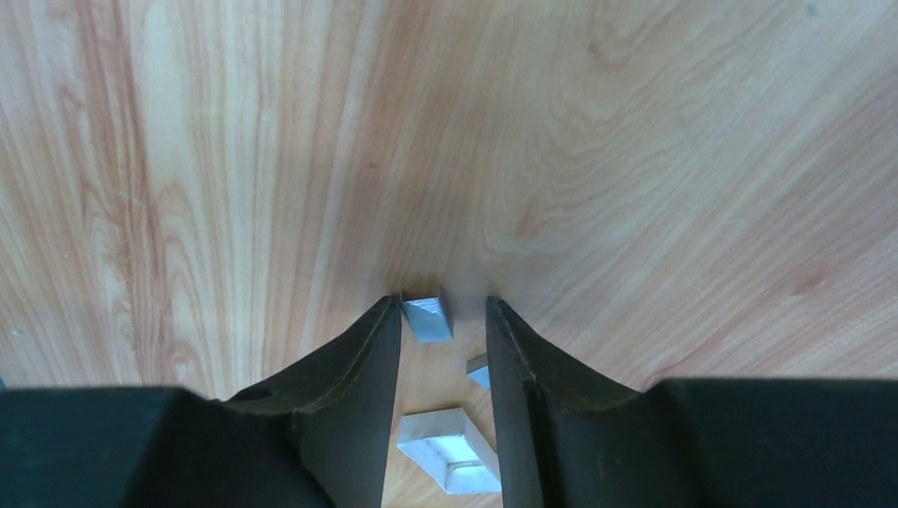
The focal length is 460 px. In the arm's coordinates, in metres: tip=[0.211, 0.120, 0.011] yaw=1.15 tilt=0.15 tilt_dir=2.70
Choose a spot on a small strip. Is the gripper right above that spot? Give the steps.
Small strip: pixel (427, 318)
Spot straight below the gripper: (426, 306)
Error right in the image ≈ 0.001 m
Error up in the image ≈ -0.002 m
Image right, in the arm's axes = (cos(yaw), sin(yaw)) = (cos(1.15), sin(1.15)) = (0.408, 0.913)
Image up, in the arm's axes = (-sin(yaw), cos(yaw)) = (-0.913, 0.408)
Move = error right × image right + error up × image up = 0.001 × (0.408, 0.913) + (-0.002) × (-0.913, 0.408) = (0.002, 0.000) m
Target = tip + move = (0.211, 0.120) + (0.002, 0.000) = (0.213, 0.120) m
Distance to move = √(0.002² + 0.000²) = 0.002 m
Lined up (within 0.02 m)? 0.002 < 0.02, so yes
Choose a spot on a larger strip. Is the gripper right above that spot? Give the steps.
Larger strip: pixel (450, 450)
Spot straight below the gripper: (426, 306)
Error right in the image ≈ 0.008 m
Error up in the image ≈ -0.082 m
Image right, in the arm's axes = (cos(yaw), sin(yaw)) = (cos(1.15), sin(1.15)) = (0.408, 0.913)
Image up, in the arm's axes = (-sin(yaw), cos(yaw)) = (-0.913, 0.408)
Move = error right × image right + error up × image up = 0.008 × (0.408, 0.913) + (-0.082) × (-0.913, 0.408) = (0.078, -0.026) m
Target = tip + move = (0.211, 0.120) + (0.078, -0.026) = (0.289, 0.094) m
Distance to move = √(0.078² + (-0.026)²) = 0.082 m
Lined up (within 0.02 m)? 0.082 ≥ 0.02, so no
